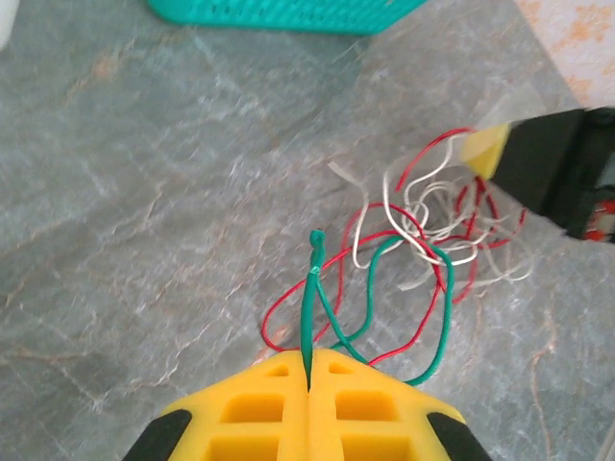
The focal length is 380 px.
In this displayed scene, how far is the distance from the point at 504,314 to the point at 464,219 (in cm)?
7.7

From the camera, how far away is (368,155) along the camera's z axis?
270 mm

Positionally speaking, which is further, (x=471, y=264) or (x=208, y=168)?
(x=471, y=264)

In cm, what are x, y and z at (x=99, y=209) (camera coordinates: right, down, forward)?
(-9.4, -1.0, 17.3)

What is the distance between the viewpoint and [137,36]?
21.4 cm

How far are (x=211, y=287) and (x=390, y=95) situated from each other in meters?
0.218

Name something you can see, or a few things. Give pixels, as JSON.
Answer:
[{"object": "white cable", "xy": [423, 230]}, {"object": "green cable", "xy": [310, 288]}, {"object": "red cable", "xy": [416, 157]}]

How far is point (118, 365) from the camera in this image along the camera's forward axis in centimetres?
15.5

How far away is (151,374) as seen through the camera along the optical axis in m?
0.160

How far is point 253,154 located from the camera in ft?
0.733

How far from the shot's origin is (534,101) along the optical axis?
1.426 feet

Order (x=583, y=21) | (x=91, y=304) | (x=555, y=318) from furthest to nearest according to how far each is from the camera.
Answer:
(x=583, y=21), (x=555, y=318), (x=91, y=304)

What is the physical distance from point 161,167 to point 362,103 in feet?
0.538

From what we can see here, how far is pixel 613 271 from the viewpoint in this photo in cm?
38.1

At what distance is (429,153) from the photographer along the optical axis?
0.998 feet

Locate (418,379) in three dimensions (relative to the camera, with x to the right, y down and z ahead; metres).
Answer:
(0.067, 0.087, 0.219)

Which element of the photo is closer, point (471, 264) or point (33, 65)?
point (33, 65)

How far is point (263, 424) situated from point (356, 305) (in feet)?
0.543
